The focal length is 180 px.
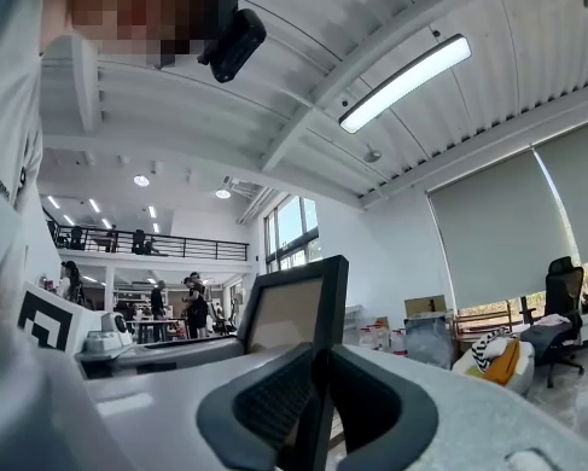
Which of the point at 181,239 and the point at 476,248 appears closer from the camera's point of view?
the point at 476,248

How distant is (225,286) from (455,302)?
22.806ft

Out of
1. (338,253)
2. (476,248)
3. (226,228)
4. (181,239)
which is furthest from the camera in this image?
(226,228)

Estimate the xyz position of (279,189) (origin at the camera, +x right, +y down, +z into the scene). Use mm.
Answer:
(-191, -596, 2335)

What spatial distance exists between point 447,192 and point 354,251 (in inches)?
70.74

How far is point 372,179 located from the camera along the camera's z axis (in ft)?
8.463

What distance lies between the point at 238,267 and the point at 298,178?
17.182 ft

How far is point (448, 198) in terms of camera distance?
2.013 metres

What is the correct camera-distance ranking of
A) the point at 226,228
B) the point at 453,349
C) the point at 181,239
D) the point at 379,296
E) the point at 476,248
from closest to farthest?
the point at 453,349 < the point at 476,248 < the point at 379,296 < the point at 181,239 < the point at 226,228

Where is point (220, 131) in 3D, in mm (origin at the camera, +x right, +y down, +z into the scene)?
(-754, -1046, 1696)

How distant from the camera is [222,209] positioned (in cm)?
719.5

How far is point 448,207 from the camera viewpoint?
78.70 inches

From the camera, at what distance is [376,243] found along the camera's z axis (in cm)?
279.2

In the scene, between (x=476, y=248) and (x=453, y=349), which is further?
(x=476, y=248)

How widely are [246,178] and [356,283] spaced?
7.811 feet

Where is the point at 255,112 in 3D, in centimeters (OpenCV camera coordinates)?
(-37.9, -112.9, 154.7)

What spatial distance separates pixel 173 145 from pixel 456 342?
12.234 feet

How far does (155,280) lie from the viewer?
615.6cm

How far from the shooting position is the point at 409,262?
89.43 inches

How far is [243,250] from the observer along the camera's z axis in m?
7.229

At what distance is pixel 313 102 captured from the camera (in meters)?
1.319

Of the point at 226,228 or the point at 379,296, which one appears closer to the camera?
the point at 379,296

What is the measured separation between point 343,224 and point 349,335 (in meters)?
2.072
